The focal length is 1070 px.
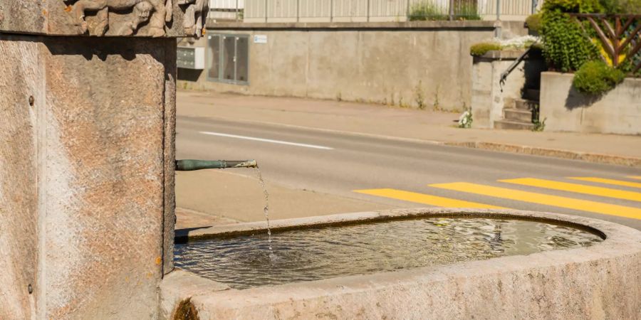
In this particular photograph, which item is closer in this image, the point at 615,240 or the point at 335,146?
the point at 615,240

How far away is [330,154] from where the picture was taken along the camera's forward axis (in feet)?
54.7

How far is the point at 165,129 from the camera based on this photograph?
4.73 meters

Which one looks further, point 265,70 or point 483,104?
point 265,70

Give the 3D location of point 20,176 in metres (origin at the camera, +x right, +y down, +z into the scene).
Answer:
(-1.26, 0.07, 4.49)

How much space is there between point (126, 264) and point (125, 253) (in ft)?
0.16

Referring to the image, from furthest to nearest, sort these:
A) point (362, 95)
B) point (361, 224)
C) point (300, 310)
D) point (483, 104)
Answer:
point (362, 95)
point (483, 104)
point (361, 224)
point (300, 310)

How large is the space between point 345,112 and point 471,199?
14.8 meters

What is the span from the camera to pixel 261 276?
534cm

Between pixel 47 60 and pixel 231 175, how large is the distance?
8961 mm

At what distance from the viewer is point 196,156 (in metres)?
16.1

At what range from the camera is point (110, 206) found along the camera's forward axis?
178 inches

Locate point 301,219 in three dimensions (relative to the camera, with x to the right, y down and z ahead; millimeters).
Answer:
(-118, 373, 6723)

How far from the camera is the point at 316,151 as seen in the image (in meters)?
17.1

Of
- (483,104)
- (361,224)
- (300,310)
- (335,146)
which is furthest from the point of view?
(483,104)

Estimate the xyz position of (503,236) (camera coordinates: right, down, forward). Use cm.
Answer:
(115, 48, 673)

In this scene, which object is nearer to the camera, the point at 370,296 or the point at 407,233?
the point at 370,296

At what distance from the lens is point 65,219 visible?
444 cm

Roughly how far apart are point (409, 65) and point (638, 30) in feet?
27.8

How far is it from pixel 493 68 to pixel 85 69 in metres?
17.7

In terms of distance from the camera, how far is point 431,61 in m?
26.5

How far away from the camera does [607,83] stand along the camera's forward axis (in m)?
19.3

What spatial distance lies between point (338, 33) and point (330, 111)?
3554mm
